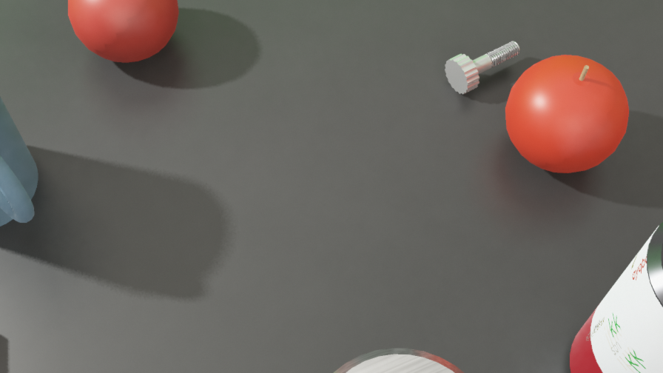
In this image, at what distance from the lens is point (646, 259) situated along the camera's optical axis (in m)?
0.321

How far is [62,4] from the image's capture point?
1.800 feet

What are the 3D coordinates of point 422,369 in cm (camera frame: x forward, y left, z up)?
(30.2, -3.5, -7.0)

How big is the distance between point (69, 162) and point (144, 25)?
0.309 ft

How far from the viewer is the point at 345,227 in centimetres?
46.0

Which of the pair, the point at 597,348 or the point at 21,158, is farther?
the point at 21,158

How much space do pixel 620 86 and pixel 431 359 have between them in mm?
228

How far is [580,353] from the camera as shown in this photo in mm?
397

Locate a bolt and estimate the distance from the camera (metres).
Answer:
(469, 69), 0.496 metres

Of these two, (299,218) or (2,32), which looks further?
(2,32)

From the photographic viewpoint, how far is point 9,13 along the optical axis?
0.543m

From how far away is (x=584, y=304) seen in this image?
0.437 metres

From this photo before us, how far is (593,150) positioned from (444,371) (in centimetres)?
19.6

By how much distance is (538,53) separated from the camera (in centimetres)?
53.4

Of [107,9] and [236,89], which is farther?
[236,89]

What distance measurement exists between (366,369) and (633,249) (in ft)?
0.739

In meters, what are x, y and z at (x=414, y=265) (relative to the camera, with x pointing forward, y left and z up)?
(0.448, -0.047, -0.044)

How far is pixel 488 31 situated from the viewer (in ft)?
1.785
